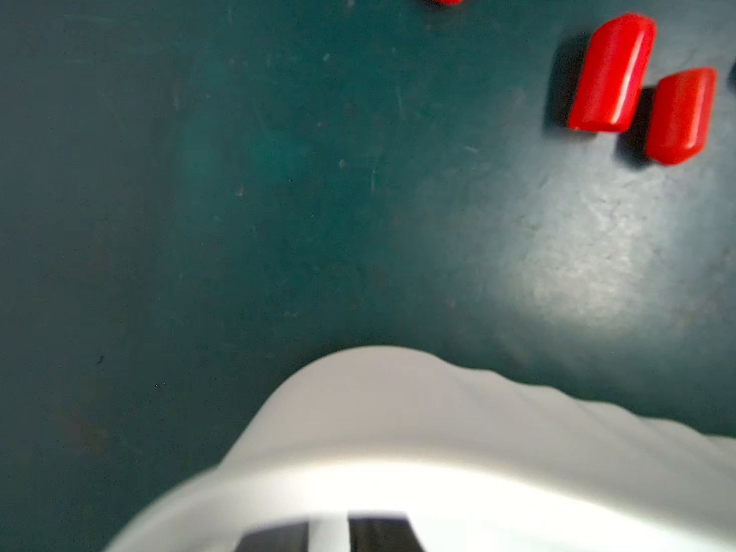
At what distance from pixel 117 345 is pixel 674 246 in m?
0.159

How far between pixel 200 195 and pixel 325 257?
0.039m

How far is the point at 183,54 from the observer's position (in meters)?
0.086

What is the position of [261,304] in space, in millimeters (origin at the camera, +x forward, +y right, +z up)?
(96, -31, -8)

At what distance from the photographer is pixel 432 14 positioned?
0.284 feet

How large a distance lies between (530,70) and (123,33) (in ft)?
0.357

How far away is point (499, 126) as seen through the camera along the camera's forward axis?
9.1 cm

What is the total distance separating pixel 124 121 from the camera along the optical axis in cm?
8.8

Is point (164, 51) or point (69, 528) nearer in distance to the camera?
point (164, 51)

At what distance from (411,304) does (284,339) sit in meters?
0.038

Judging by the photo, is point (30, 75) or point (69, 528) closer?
point (30, 75)

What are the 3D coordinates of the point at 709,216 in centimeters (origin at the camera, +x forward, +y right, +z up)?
(9.6, 8.7, 1.4)

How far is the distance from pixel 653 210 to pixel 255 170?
106 mm

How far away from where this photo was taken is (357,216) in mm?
93

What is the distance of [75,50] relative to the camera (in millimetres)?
84

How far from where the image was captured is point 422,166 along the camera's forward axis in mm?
92

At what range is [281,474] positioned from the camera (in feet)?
0.258

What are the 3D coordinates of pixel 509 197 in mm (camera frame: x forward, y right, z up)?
(94, 37, 20)

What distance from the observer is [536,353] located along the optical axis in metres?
0.100

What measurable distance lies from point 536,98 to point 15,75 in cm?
14.4
